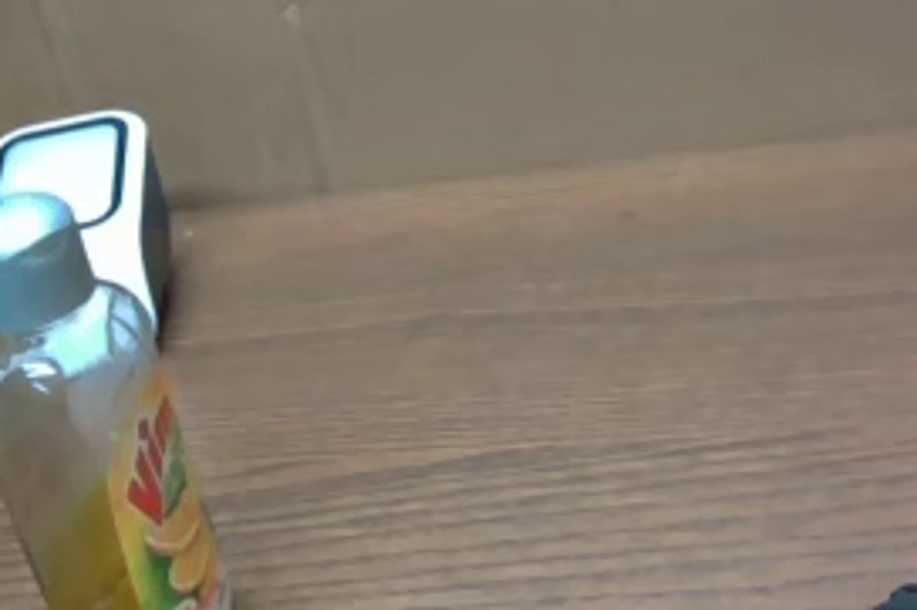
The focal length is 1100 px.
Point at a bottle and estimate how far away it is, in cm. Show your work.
Pixel: (72, 409)
Edge pixels: (8, 507), (183, 446)
Size in pixels = sqrt((183 - 8)^2 + (507 - 446)^2) = 185 px
True size ≈ 4.6 cm
Depth = focal length * true size / size in pixels = 1100 * 4.6 / 185 = 27.4 cm
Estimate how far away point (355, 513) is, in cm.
39.2
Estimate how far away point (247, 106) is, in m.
0.644
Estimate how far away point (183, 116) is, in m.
0.654
